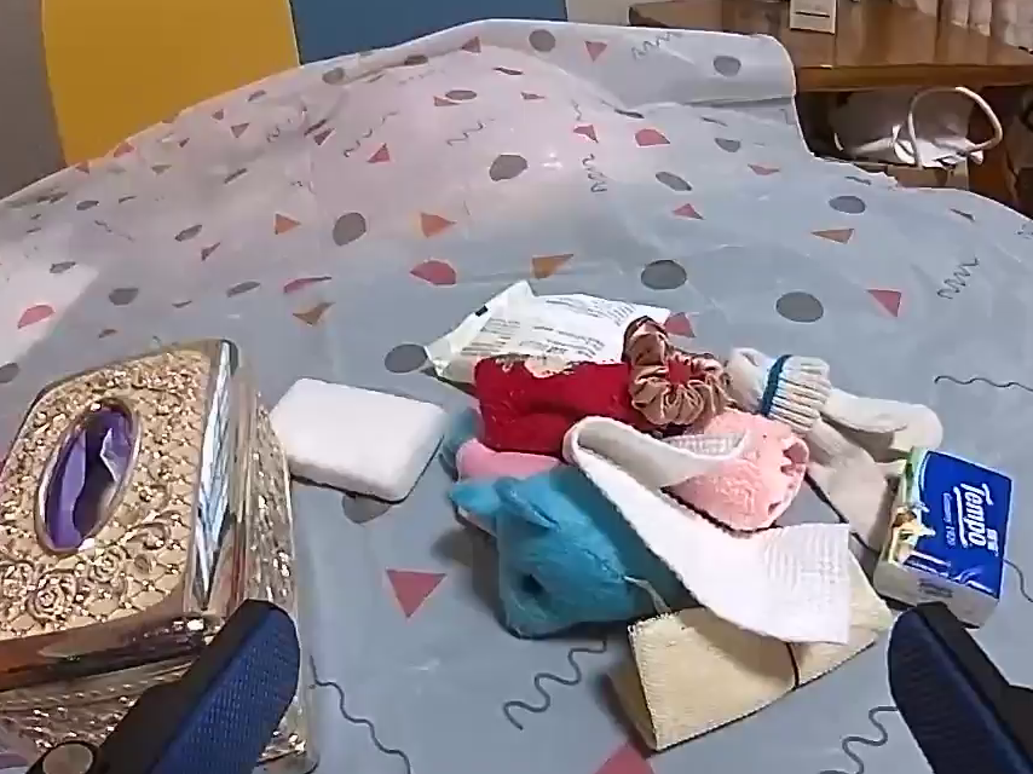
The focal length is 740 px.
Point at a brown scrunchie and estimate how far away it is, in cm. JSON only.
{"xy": [677, 386], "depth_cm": 30.9}
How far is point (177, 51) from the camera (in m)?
0.83
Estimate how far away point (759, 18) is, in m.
1.10
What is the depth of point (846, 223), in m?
0.56
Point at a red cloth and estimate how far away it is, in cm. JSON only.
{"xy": [530, 408], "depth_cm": 32.4}
